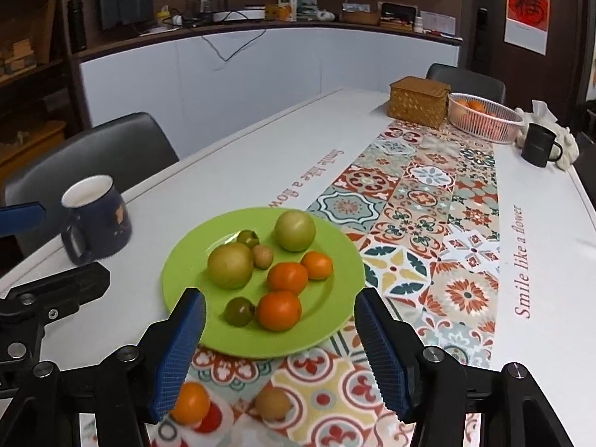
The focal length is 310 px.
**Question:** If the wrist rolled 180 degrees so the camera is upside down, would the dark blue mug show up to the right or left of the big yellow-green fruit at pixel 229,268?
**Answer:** right

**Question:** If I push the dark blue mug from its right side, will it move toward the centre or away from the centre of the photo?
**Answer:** away from the centre

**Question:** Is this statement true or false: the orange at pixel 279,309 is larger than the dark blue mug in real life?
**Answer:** false

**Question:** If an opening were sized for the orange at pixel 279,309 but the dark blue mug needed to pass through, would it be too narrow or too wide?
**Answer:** too narrow

